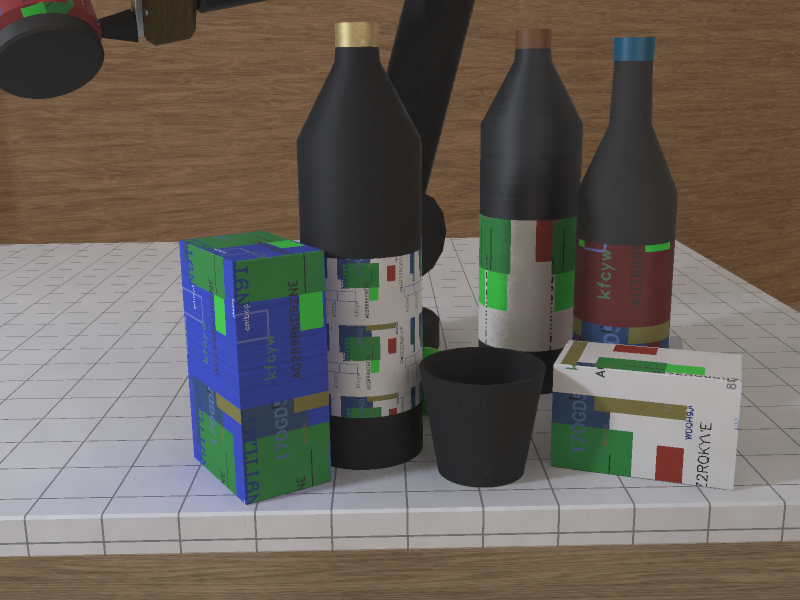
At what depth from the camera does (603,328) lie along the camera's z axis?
71.7 cm

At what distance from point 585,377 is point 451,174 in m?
3.113

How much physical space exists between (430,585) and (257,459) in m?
1.711

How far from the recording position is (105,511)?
612mm

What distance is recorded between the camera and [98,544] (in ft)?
2.006

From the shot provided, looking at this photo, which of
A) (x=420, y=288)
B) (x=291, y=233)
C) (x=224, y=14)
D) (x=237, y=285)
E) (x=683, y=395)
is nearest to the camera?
(x=237, y=285)

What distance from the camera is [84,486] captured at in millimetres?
649

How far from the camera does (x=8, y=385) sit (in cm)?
85.9

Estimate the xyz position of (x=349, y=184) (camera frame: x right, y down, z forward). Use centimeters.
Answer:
(-3.4, -7.7, 62.0)

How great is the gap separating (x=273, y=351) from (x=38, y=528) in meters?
0.193

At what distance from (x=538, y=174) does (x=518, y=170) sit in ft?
0.055

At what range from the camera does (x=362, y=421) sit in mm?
661

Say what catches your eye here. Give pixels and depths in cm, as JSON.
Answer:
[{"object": "box", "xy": [647, 413], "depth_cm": 63.8}]

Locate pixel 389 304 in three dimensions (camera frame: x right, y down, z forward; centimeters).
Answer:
(-0.7, 0.3, 64.5)

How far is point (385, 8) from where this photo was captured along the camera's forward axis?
135.13 inches

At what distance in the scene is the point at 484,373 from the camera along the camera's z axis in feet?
2.269

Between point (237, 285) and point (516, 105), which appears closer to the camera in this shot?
point (237, 285)

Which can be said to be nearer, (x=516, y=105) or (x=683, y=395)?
(x=683, y=395)
